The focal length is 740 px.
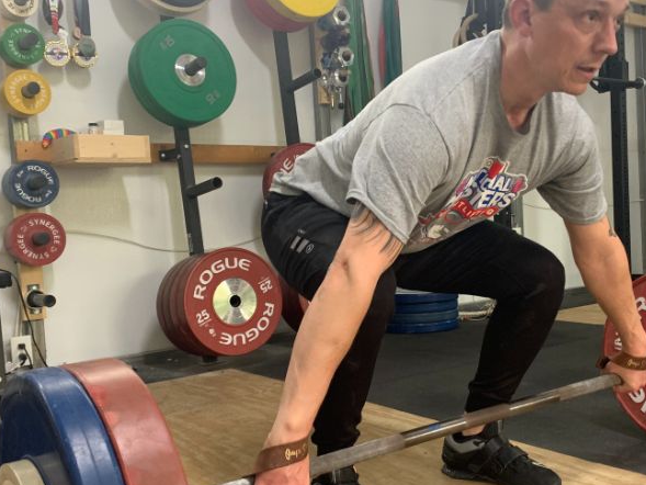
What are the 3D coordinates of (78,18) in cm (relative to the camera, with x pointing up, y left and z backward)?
(92, 100, -318)

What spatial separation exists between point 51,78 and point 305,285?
2360 mm

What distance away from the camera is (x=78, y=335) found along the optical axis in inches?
129

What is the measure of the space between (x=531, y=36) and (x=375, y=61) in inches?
119

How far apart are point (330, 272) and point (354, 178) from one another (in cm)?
16

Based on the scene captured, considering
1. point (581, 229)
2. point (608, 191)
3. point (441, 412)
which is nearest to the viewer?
point (581, 229)

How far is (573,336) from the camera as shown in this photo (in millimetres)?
3259

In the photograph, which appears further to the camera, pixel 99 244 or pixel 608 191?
pixel 608 191

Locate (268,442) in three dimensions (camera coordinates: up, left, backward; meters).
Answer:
(-0.25, 0.07, -0.92)

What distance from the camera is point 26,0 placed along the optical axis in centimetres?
302

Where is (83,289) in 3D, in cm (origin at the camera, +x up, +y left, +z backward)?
(-21, 103, -330)

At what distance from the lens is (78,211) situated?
10.8 ft

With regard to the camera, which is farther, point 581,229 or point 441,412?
point 441,412

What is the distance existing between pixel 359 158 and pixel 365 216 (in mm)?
114

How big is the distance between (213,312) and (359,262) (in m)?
2.12

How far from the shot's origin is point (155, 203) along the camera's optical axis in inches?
137

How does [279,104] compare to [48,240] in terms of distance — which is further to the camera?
[279,104]

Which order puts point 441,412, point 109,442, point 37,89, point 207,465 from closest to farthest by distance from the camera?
point 109,442
point 207,465
point 441,412
point 37,89

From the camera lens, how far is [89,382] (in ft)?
2.78

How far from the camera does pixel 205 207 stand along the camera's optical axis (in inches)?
141

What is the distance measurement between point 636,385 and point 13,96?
2566 mm

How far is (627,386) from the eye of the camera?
4.64 ft

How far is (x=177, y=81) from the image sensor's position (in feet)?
10.6
